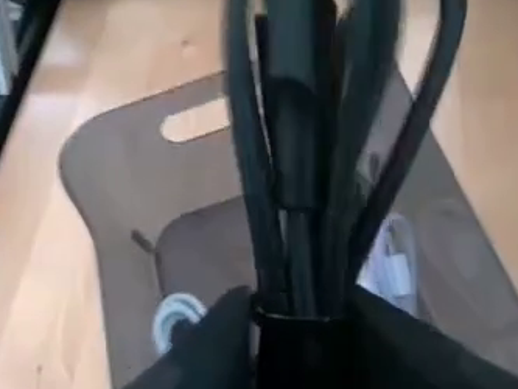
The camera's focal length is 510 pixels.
**How far forward until the jaws are level with the grey tray @ (123, 179)?
A) 216 mm B) 128 mm C) 618 mm D) 366 mm**
B

**Where is the grey tray @ (123, 179) left-right relative to the gripper fingers, and how far?
A) 71 mm right B) 71 mm left**
B

